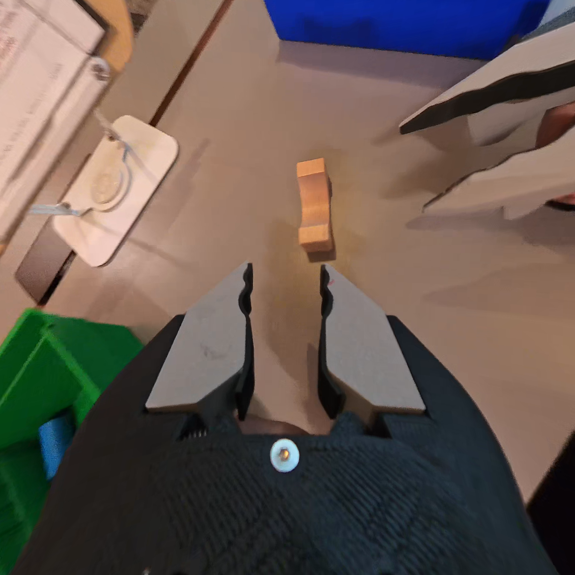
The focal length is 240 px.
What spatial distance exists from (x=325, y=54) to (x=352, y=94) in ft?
0.25

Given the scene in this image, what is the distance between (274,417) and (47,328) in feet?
0.75

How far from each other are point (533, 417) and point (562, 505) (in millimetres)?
142

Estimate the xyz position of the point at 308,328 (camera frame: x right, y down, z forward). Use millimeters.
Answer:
(21, 42, 252)

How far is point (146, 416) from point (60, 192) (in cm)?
55.2

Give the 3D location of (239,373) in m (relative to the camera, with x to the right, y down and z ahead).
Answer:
(-0.014, 0.025, 0.071)

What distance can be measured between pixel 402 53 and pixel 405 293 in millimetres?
275

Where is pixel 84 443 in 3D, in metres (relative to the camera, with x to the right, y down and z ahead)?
(-0.046, 0.036, 0.055)

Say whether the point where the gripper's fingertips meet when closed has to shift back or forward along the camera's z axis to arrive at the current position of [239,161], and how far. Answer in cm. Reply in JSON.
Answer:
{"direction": "forward", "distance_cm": 16.4}

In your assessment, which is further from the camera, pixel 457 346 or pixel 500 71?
pixel 457 346

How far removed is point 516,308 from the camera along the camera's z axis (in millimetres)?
202

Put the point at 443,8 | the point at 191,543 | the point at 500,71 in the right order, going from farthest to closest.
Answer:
the point at 443,8 > the point at 500,71 > the point at 191,543

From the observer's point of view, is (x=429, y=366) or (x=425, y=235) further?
(x=425, y=235)

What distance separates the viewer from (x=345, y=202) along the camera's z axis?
10.37 inches

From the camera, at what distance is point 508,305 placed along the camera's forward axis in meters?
0.20

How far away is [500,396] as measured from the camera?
195mm

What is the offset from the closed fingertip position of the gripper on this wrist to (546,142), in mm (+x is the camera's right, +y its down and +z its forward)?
(172, -82, 7)

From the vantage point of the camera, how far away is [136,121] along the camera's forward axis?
38.9cm

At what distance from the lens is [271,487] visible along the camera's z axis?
4.5cm

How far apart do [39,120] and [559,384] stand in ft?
1.62

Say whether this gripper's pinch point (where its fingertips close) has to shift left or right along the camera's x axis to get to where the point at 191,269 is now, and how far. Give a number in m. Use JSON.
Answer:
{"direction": "left", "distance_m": 0.123}

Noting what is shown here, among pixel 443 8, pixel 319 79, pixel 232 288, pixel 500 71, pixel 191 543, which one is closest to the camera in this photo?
pixel 191 543

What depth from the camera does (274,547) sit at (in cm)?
3.9

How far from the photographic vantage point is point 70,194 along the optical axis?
1.330ft

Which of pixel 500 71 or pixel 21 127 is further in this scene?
pixel 21 127

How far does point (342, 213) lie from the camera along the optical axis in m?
0.26

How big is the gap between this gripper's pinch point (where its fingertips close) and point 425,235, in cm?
16.0
